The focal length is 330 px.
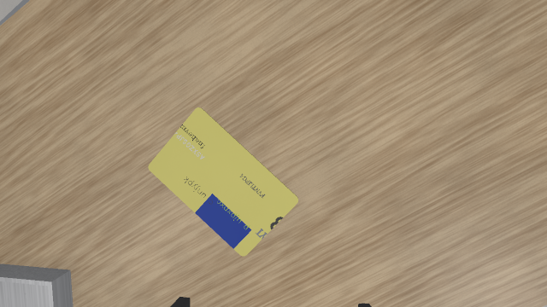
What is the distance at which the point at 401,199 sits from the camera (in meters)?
0.196

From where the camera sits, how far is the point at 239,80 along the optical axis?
20.1 centimetres

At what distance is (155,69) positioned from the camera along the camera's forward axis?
20.7cm

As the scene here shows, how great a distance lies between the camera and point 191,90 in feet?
0.674

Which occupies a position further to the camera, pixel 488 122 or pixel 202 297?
pixel 202 297

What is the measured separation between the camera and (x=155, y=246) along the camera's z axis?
0.731ft

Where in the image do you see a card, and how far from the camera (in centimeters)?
[222, 182], 20.9 centimeters

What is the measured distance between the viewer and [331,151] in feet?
0.650

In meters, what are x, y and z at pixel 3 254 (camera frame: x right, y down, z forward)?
(-0.195, 0.073, 0.241)

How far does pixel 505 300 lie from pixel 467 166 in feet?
0.274

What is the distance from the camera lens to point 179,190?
21.4 centimetres

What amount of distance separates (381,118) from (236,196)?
0.327 feet

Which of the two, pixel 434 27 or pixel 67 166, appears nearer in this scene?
pixel 434 27

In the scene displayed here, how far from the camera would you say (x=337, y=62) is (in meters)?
0.191

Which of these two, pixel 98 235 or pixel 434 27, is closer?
pixel 434 27

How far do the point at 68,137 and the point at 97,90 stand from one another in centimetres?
3.8

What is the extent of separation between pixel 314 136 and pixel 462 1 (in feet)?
0.352

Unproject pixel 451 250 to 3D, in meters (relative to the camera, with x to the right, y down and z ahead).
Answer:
(0.105, 0.057, 0.196)
